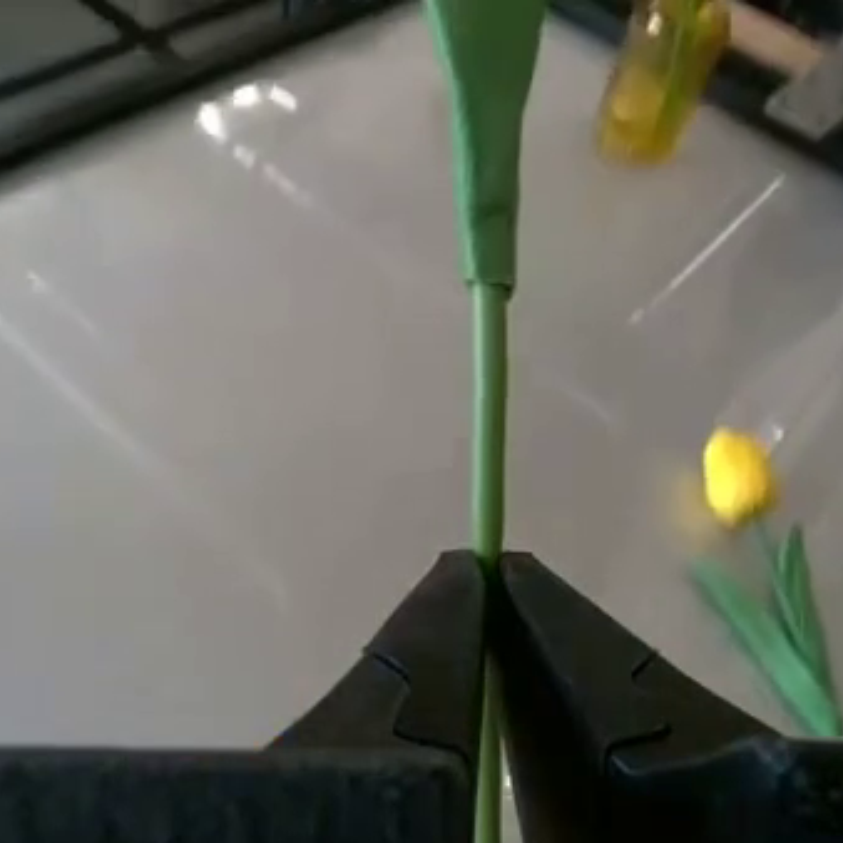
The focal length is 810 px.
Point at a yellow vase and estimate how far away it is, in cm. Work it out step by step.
Location: (662, 70)
Opposite edges: (618, 62), (702, 92)
Size in the image = √((702 - 618)² + (92 - 62)²) = 89 px
Real size ≈ 6.0 cm
Distance from the camera = focal length · real size / size in the image = 810 · 6.0 / 89 = 54.6 cm
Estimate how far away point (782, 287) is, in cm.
52.1
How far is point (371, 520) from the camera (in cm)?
37.8
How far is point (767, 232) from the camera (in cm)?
55.1
